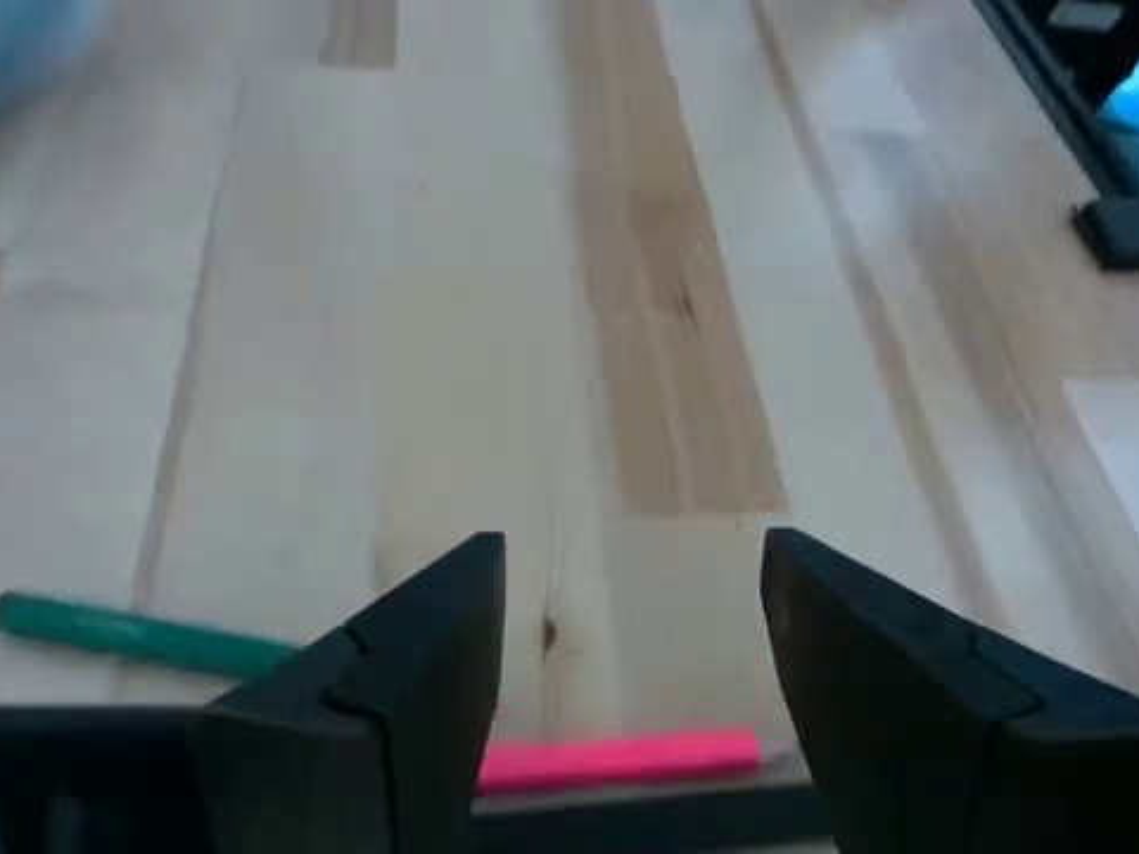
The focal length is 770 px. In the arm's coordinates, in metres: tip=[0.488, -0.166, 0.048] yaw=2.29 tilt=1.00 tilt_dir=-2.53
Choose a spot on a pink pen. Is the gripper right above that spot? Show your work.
Pink pen: pixel (620, 760)
Where the gripper would land: (584, 684)
Offset right in the image ≈ 0.007 m
Offset up in the image ≈ -0.014 m
Image right, in the arm's axes = (cos(yaw), sin(yaw)) = (cos(2.29), sin(2.29)) = (-0.659, 0.752)
Image up, in the arm's axes = (-sin(yaw), cos(yaw)) = (-0.752, -0.659)
Move = offset right × image right + offset up × image up = 0.007 × (-0.659, 0.752) + (-0.014) × (-0.752, -0.659) = (0.006, 0.014) m
Goal = tip + move = (0.488, -0.166) + (0.006, 0.014) = (0.494, -0.152) m
Distance to move = √(0.006² + 0.014²) = 0.015 m
Lined up (within 0.02 m)? 0.015 < 0.02, so yes
